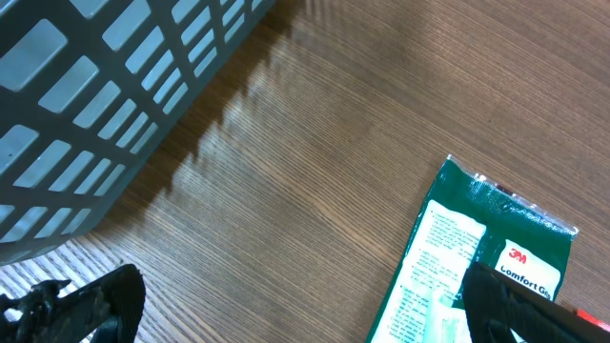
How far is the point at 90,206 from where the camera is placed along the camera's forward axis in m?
0.209

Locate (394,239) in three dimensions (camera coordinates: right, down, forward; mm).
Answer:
(77, 59, 269)

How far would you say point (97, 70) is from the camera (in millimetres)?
143

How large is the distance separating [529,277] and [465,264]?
0.057 metres

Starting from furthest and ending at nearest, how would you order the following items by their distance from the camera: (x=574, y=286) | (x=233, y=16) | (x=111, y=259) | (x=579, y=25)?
(x=579, y=25) > (x=574, y=286) > (x=111, y=259) > (x=233, y=16)

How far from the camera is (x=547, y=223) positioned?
0.275 metres

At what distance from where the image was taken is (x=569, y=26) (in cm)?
32.9

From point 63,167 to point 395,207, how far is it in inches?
9.38

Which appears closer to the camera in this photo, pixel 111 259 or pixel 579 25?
pixel 111 259

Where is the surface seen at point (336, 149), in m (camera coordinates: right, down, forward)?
(0.028, -0.021, 0.283)

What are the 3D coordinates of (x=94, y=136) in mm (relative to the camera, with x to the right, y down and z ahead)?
(-116, -19, 168)

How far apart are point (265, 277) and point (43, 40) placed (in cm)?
20.7

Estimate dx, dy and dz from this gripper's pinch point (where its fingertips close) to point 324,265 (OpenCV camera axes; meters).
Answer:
(0.016, 0.045, 0.165)

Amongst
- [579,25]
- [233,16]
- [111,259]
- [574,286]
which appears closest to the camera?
[233,16]

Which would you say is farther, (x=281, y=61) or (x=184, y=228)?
(x=281, y=61)

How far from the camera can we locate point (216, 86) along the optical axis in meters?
0.288

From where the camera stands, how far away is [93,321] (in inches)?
2.74

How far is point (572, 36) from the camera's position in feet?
1.070

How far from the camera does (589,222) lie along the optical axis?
28.4cm

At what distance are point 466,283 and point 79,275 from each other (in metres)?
0.283

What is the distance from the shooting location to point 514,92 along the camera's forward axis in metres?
0.307

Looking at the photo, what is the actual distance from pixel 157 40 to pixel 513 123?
0.314 m

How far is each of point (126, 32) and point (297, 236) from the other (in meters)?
0.187

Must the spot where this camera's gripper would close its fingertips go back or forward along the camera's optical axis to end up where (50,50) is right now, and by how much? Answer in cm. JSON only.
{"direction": "forward", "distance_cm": 2.2}

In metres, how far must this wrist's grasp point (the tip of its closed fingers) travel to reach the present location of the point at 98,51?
0.134

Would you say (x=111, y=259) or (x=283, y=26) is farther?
(x=283, y=26)

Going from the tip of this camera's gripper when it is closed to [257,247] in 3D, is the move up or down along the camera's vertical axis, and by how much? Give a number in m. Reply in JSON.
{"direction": "down", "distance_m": 0.029}
